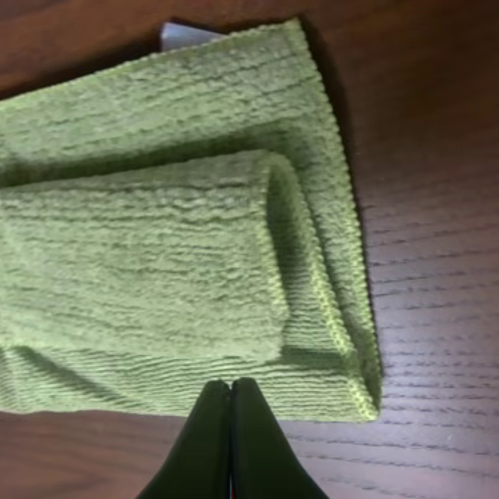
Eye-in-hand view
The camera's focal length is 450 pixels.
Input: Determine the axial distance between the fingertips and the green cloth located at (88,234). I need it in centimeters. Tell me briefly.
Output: Around 5.3 centimeters forward.
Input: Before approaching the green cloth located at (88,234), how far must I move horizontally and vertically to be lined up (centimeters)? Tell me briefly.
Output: Move the gripper 4.2 centimeters left and 1.8 centimeters up.
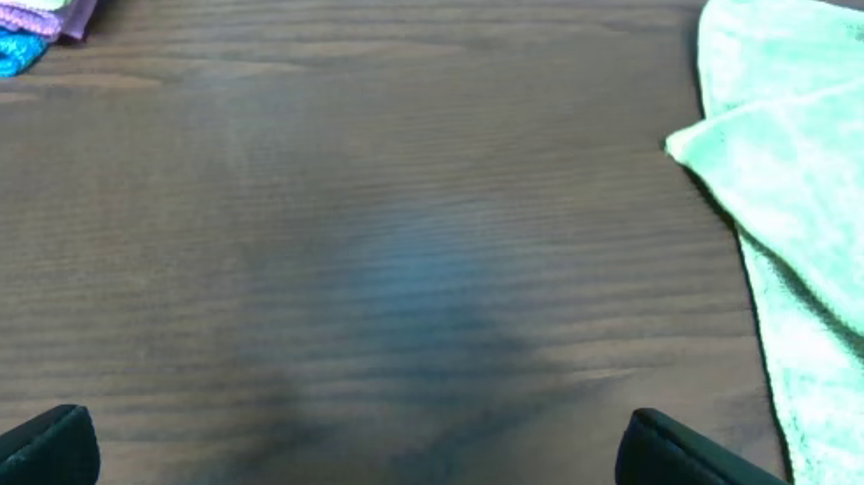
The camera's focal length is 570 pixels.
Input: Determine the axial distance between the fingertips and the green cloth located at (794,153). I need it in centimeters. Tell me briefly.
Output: Around 17.3 centimeters forward.
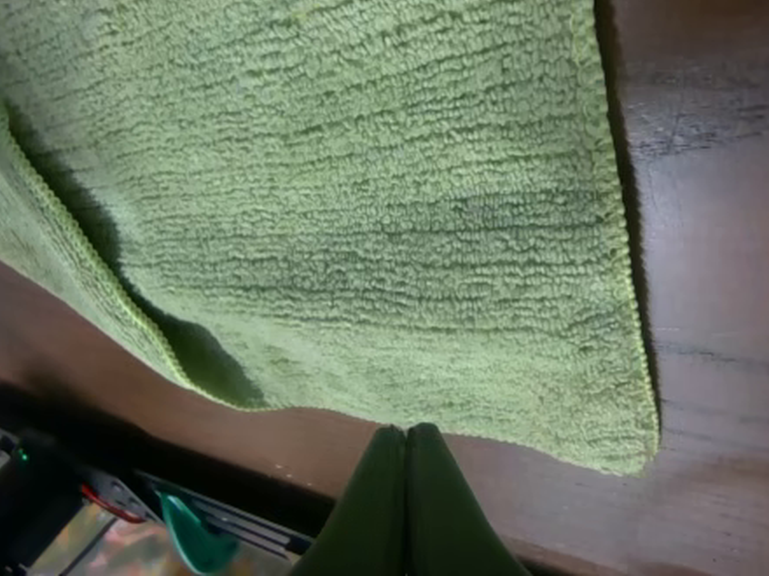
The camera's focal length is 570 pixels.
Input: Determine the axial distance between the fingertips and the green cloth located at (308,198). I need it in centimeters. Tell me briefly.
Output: Around 6.2 centimeters forward.
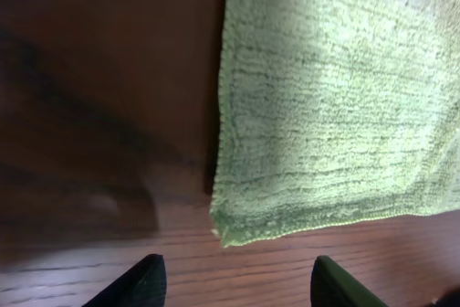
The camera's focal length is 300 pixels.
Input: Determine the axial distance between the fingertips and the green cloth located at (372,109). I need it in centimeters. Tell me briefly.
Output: Around 6.7 centimeters forward.
